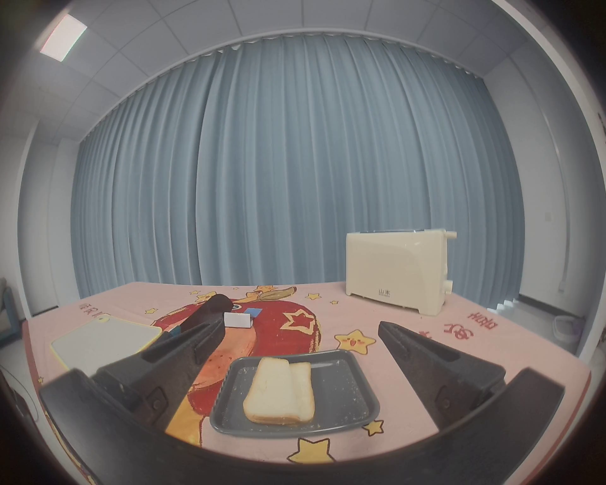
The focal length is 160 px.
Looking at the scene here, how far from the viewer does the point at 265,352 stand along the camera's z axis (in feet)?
0.69

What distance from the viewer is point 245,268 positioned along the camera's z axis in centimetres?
105.1

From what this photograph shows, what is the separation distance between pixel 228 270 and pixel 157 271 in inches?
28.99

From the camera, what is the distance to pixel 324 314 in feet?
1.03

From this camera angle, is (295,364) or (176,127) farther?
(176,127)

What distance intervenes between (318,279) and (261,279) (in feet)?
1.18

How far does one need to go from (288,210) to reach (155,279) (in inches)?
50.33

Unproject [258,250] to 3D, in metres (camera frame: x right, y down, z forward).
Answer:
(-0.269, 0.051, 0.996)

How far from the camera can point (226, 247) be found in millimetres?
1002

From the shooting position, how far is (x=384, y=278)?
12.38 inches

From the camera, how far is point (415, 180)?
36.63 inches

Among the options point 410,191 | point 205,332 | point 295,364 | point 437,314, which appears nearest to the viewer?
point 205,332

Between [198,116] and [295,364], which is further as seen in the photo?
[198,116]

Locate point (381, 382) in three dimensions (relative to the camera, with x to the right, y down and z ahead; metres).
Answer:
(0.088, 0.157, 0.138)

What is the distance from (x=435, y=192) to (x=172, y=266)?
6.444 feet

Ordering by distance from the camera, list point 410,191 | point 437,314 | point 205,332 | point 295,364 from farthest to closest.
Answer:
1. point 410,191
2. point 437,314
3. point 295,364
4. point 205,332

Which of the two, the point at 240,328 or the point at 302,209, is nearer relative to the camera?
the point at 240,328

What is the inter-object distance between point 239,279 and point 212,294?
60.3 cm

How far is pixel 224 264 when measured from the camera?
102.5 cm

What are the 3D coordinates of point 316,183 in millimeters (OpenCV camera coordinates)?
(83, -350, 944)

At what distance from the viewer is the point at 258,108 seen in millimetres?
938

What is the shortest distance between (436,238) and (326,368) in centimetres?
27.3

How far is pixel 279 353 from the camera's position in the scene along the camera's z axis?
0.686 ft
